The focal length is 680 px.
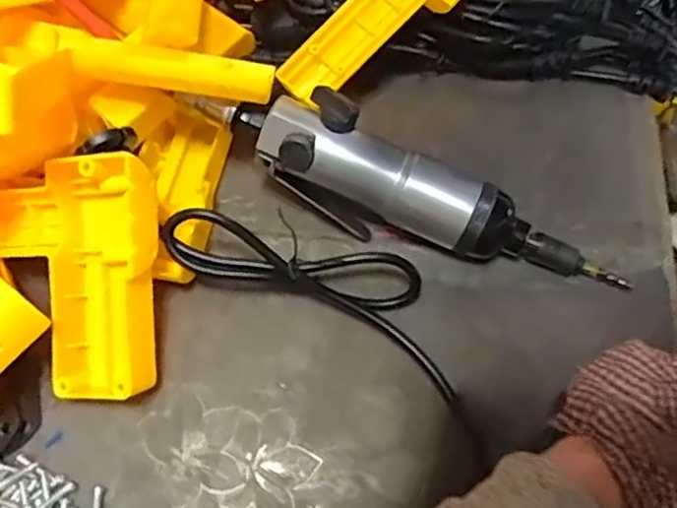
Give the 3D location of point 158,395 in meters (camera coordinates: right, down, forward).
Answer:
(-0.092, 0.073, 0.350)

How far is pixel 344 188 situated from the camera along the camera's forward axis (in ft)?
1.20

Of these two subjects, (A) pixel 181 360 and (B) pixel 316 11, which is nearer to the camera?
(A) pixel 181 360

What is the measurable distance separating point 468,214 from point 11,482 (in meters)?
0.26

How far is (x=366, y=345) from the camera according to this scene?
35.9 centimetres

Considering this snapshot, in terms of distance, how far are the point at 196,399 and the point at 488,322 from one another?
0.526 ft

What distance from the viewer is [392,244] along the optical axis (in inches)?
15.24

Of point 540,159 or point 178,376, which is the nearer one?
point 178,376

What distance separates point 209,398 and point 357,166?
143mm

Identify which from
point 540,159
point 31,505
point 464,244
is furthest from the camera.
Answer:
point 540,159

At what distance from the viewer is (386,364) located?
1.163ft

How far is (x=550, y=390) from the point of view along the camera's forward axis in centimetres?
35.3

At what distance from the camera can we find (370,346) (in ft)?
1.18

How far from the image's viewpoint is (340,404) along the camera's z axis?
348 mm

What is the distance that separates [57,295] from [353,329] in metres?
0.15

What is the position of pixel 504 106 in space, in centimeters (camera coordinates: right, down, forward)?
(10.6, -9.4, 43.6)

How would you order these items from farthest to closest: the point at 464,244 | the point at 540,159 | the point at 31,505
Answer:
the point at 540,159
the point at 464,244
the point at 31,505

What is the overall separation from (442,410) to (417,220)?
0.10 metres

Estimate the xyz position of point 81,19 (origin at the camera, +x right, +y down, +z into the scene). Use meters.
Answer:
(-0.133, -0.121, 0.352)

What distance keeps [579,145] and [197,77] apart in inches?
9.11

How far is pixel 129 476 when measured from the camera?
1.096 ft

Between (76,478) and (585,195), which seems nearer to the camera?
(76,478)

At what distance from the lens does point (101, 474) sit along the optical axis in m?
0.34
